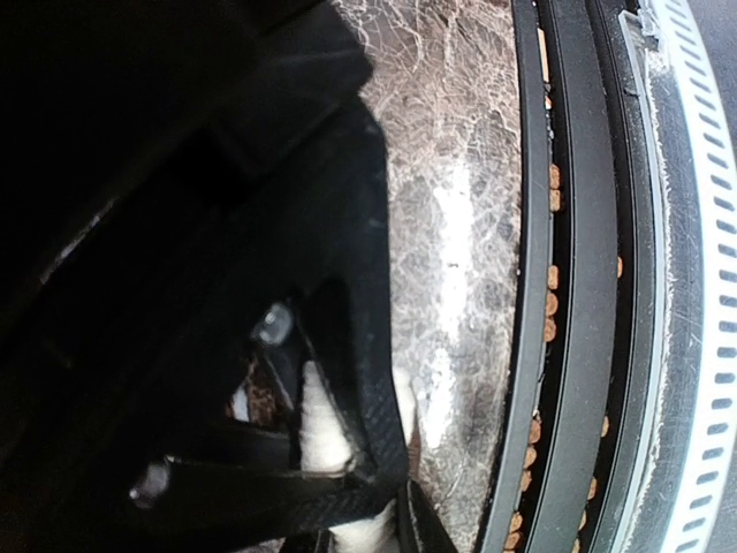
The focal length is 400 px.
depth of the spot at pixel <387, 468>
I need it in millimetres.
75 millimetres or so.

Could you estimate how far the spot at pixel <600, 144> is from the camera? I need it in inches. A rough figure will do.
About 5 inches.

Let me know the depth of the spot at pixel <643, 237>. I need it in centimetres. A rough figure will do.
Estimated at 12 centimetres.

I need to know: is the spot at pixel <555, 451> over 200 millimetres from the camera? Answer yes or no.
no

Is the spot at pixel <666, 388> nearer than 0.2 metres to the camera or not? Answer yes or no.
yes

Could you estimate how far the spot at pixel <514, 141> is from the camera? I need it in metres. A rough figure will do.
About 0.12 metres.

